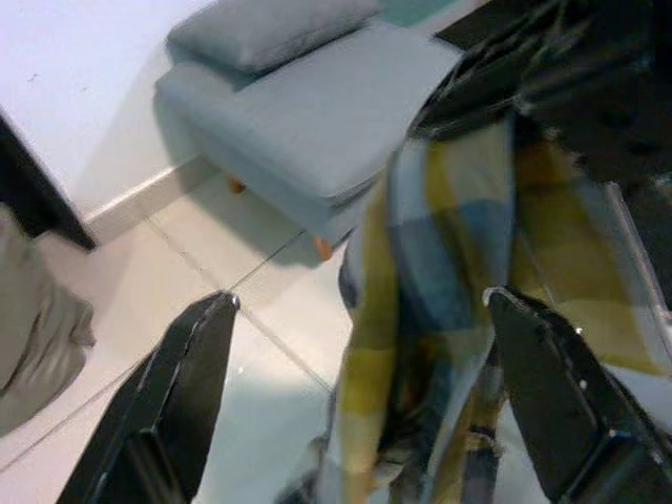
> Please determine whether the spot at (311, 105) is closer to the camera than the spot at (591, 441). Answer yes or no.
no
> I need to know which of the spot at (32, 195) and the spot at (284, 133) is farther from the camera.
spot at (32, 195)
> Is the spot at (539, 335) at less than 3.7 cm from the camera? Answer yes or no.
no
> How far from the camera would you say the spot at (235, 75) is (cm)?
86.7
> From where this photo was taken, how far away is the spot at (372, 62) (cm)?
90.3
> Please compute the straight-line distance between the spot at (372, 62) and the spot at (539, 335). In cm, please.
91.5
